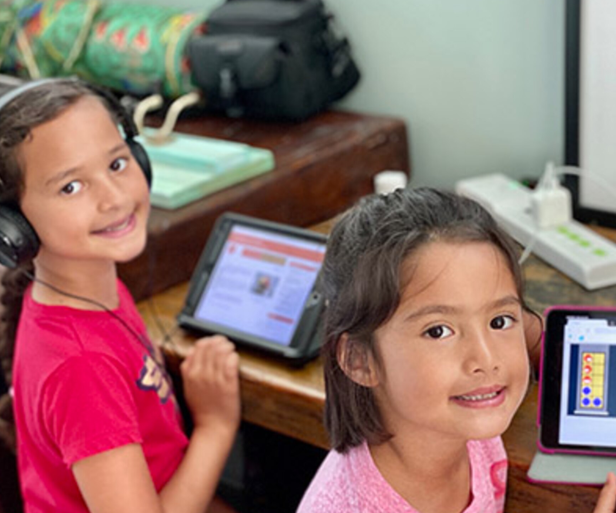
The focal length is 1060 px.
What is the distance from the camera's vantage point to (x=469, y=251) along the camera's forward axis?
964 mm

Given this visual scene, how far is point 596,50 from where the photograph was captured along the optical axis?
1.52m

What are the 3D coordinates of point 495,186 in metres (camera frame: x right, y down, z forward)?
(0.30, -0.11, 1.69)

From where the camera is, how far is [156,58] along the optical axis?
202 cm

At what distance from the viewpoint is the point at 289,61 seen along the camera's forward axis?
184 cm

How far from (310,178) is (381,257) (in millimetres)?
797

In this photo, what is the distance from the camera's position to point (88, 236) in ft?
4.20

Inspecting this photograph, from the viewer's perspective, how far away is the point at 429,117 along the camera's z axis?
1.90 m

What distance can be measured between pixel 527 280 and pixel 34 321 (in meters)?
0.65

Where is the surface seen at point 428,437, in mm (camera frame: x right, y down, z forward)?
(118, 178, 1044)

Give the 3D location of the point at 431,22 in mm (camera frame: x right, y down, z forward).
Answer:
(212, -400, 1817)

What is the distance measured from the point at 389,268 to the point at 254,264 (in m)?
0.49

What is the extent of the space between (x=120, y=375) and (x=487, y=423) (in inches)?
18.9

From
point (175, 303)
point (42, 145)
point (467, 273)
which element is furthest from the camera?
point (175, 303)

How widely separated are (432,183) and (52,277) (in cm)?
86

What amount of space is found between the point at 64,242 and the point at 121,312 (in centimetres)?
13

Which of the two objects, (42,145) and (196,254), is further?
(196,254)

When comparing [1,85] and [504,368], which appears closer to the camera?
[504,368]

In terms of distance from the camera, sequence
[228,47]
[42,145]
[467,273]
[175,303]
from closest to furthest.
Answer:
[467,273], [42,145], [175,303], [228,47]

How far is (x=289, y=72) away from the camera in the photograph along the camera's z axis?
1.84m

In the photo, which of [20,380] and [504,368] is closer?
[504,368]

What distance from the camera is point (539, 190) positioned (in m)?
1.56

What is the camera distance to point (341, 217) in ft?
3.44
